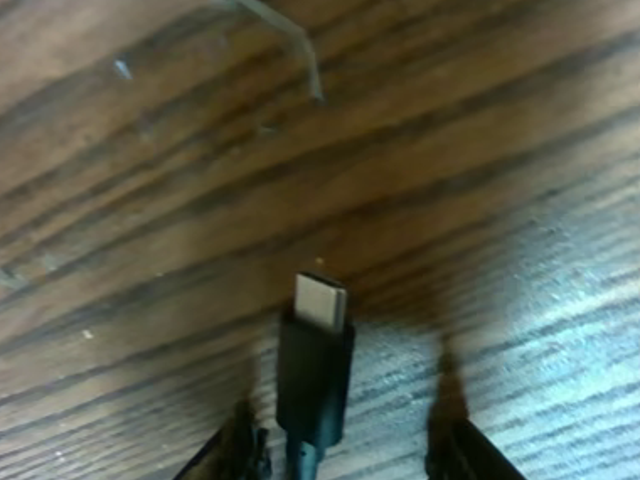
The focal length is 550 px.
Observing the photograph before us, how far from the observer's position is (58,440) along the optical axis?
0.103 m

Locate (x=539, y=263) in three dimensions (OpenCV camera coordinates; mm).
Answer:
(33, 4, 80)

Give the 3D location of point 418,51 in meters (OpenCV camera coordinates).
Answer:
(0.013, -0.024, 0.070)

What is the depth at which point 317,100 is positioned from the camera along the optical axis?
0.241 ft

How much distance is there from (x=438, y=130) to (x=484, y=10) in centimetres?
1.6

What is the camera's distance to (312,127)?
0.075 m

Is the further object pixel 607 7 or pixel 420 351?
pixel 420 351

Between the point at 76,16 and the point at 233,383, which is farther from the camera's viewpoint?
the point at 233,383

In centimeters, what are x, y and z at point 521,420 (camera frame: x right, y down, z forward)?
(3.5, 3.1, 9.2)

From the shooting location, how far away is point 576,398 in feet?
0.292

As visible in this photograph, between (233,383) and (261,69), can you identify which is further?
(233,383)

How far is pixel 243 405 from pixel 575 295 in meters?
0.058

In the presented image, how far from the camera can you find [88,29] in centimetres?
7.3

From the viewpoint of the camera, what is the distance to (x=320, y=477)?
101 mm

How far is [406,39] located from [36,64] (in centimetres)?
4.9

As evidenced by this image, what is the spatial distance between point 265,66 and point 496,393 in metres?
0.064

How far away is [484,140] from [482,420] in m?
0.049

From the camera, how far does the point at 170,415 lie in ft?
0.322

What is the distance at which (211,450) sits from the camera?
8.2 centimetres

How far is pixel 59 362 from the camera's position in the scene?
0.096 m
